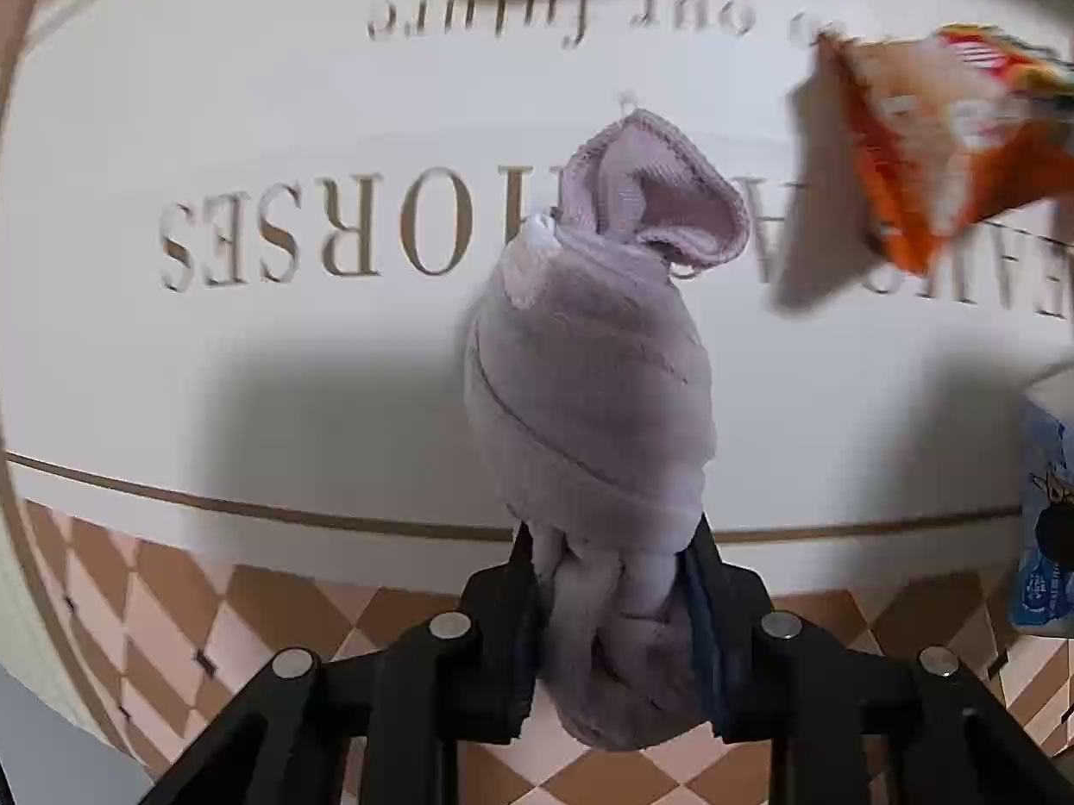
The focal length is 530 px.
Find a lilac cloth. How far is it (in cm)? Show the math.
Position in the image: (587, 365)
Edge pixels: (469, 415), (714, 439)
Size in the image = √((714 − 469)² + (439 − 415)²) = 246 px
Actual size ≈ 4.6 cm
Depth = focal length × actual size ÷ size in the image = 530 × 4.6 ÷ 246 = 9.9 cm
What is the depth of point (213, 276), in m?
0.111
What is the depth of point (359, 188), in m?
0.109
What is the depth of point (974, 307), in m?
0.120
